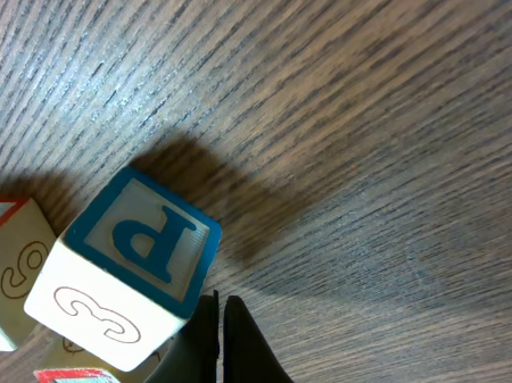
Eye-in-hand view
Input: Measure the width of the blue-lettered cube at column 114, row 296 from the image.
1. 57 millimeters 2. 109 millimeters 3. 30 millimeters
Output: 3.
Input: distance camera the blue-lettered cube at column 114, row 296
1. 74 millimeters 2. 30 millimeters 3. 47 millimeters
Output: 1.
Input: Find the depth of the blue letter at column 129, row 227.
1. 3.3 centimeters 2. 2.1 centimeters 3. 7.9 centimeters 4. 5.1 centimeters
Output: 3.
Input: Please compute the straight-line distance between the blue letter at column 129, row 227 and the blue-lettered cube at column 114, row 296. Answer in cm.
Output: 1.4 centimeters.
